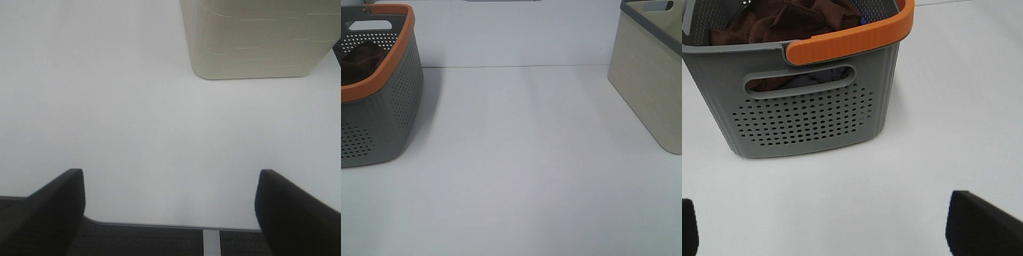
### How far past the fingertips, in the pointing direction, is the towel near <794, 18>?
around 16.0 inches

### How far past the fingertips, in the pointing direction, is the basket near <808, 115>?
around 10.5 inches

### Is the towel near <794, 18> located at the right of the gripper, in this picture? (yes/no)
no

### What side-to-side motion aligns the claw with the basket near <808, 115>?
left: 0.4 inches

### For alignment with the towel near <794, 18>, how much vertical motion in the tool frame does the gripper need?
up: 2.4 inches

